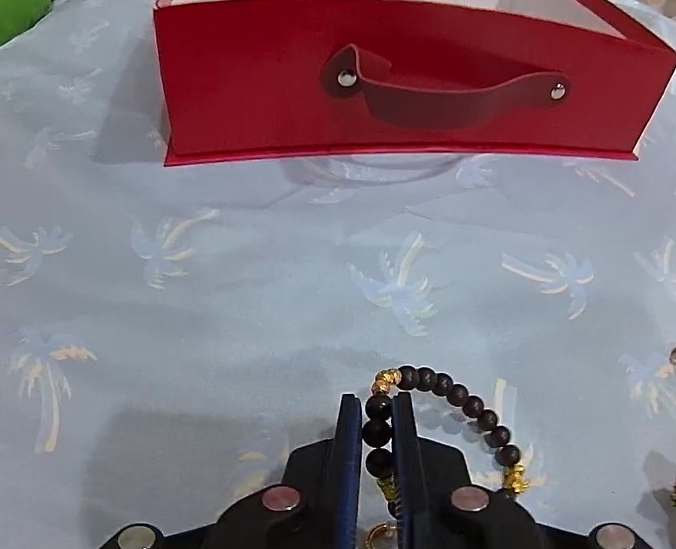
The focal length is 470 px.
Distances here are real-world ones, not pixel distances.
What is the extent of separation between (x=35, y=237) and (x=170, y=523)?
6.31 inches

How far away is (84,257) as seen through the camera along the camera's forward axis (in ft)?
0.665

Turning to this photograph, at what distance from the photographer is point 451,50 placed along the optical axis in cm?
22.2

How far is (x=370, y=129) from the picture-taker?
258 millimetres

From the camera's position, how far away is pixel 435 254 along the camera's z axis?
218 millimetres

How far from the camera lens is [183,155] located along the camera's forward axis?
0.254 metres

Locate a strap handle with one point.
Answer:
(406, 94)

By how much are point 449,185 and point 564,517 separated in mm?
179

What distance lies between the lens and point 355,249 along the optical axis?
21.7 centimetres

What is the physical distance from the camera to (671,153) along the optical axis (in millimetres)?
312

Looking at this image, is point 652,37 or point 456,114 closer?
point 456,114

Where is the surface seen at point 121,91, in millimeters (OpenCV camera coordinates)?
(-160, -133, 303)

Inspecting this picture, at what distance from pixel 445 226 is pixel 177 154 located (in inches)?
6.02

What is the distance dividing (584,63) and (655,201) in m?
0.109

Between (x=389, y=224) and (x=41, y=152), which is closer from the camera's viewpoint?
(x=389, y=224)

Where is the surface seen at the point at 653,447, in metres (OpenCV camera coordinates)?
(0.131, 0.073, 0.157)

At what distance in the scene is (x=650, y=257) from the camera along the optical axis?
231 mm

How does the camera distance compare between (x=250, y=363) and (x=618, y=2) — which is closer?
(x=250, y=363)
